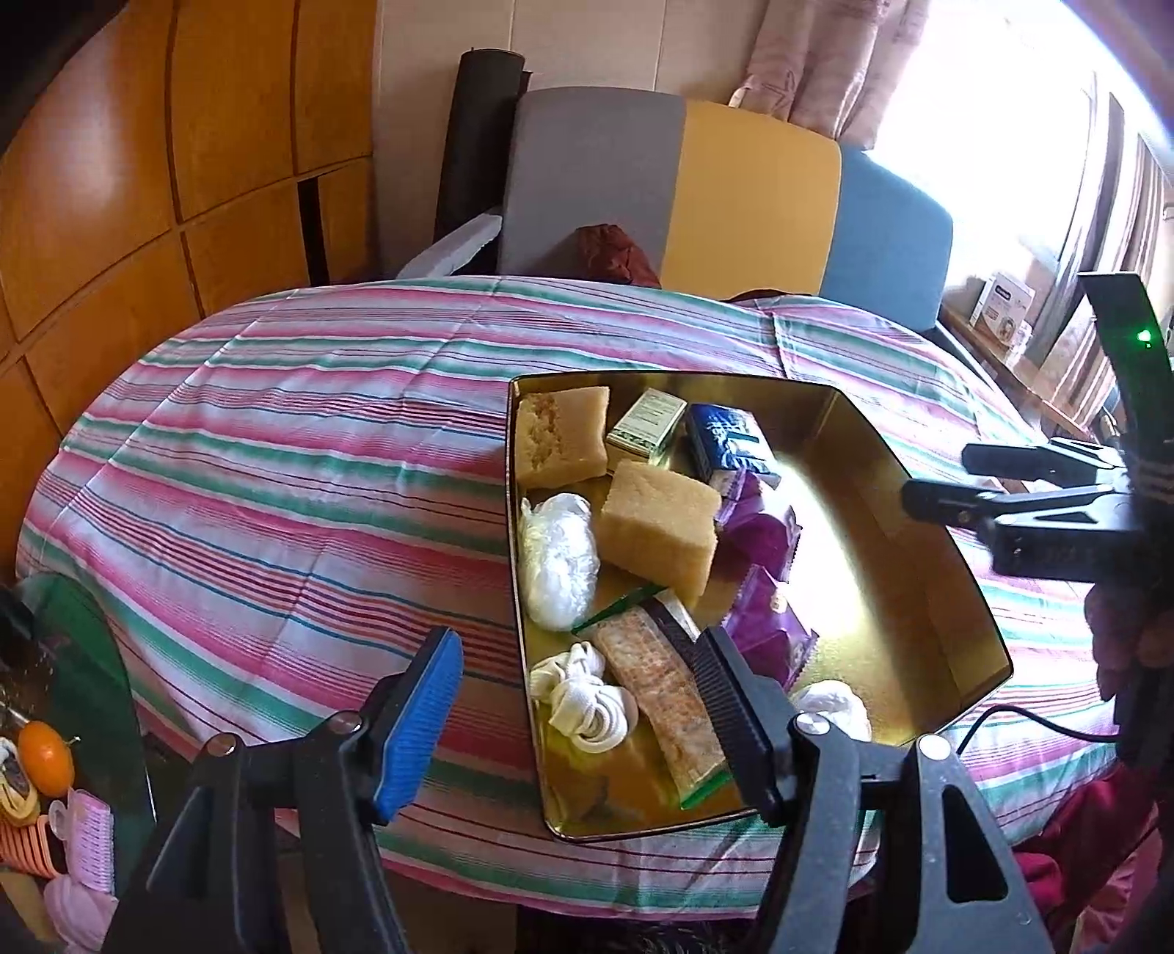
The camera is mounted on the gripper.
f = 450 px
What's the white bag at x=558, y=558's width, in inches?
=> about 1.6 in
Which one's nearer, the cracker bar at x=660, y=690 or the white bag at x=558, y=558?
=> the cracker bar
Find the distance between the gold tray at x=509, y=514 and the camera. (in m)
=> about 0.209 m
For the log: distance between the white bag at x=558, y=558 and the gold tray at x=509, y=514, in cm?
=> about 3.2 cm
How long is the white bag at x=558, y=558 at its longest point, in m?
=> about 0.073 m
